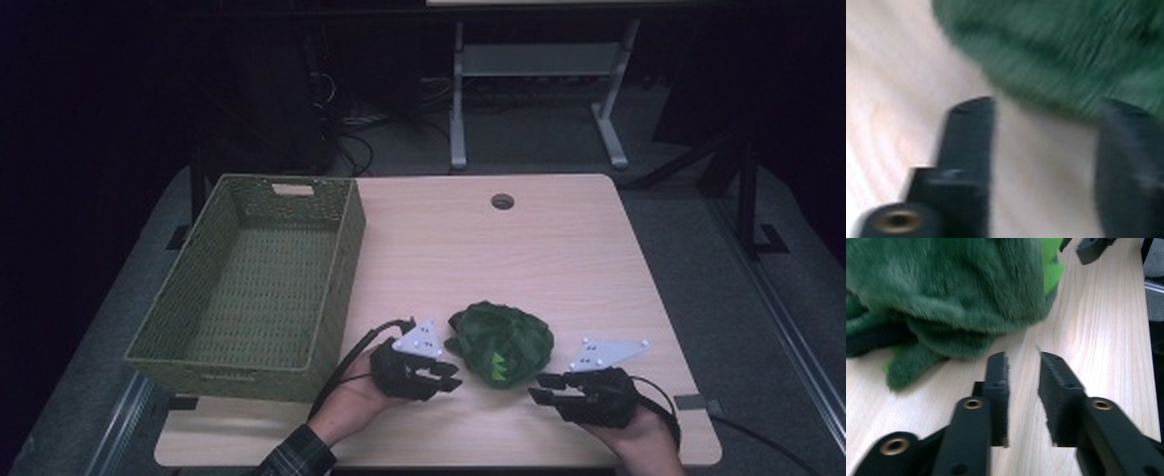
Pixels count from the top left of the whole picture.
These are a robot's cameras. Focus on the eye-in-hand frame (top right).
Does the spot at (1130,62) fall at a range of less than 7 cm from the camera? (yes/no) no
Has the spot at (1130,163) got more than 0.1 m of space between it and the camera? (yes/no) no
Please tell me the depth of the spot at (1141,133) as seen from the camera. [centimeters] 8.7
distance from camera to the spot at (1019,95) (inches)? 6.5
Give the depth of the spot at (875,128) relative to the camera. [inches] 6.7
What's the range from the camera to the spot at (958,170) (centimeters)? 7.4
